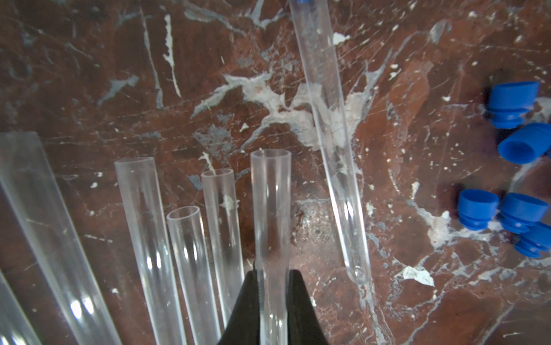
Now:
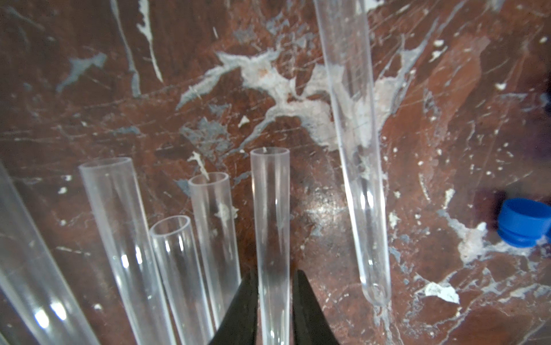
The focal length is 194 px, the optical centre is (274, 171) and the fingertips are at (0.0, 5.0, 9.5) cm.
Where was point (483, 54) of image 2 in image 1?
[429, 74]
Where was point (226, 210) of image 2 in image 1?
[230, 201]
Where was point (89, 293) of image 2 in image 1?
[108, 278]
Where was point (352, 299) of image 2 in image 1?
[339, 282]
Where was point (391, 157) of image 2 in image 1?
[364, 156]
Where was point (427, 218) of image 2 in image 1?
[398, 208]
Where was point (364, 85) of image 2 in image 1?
[338, 98]
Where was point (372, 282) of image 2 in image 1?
[355, 266]
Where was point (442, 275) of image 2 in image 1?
[417, 259]
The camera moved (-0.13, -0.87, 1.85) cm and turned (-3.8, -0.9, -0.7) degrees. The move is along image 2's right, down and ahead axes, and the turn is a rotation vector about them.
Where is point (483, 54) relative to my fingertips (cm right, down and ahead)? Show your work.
In image 1: (429, 74)
Lens distortion: small
Corrected for the turn = (429, 74) rotated by (3.8, 0.9, 0.7) degrees = (441, 58)
Disparity in x = 441 - 483 = -42 px
Pixels from centre = 441 - 274 = 167 px
Depth = (focal length * move right - pixels from centre * move ahead) / disparity = (194 * (-0.13) - 167 * 1.85) / (-42) = (-25.22 - 308.95) / (-42) = -334.17 / (-42) = 8.0 cm
Right of the camera ~ 8.7 cm
Down from the camera ~ -4.5 cm
Offset = (right, down, depth) - fingertips = (8.7, -4.5, 8.0) - (0.0, 5.0, 9.5) = (8.7, -9.5, -1.5) cm
If I closed now, would that point be between the fingertips? no
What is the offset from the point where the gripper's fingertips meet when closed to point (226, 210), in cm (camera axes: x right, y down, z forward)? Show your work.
In image 1: (230, 201)
Lens distortion: small
Corrected for the turn = (230, 201) rotated by (3.8, 0.9, 0.7) degrees = (233, 187)
Disparity in y = 187 - 210 = -23 px
Pixels from centre = 187 - 171 = 16 px
Depth = (focal length * move down - pixels from centre * move ahead) / disparity = (194 * (-0.87) - 16 * 1.85) / (-23) = (-168.78 - 29.6) / (-23) = -198.38 / (-23) = 8.6 cm
Right of the camera ~ -2.2 cm
Down from the camera ~ 1.6 cm
Offset = (right, down, depth) - fingertips = (-2.2, 1.6, 8.6) - (0.0, 5.0, 9.5) = (-2.2, -3.4, -0.9) cm
If I closed now, would that point be between the fingertips? no
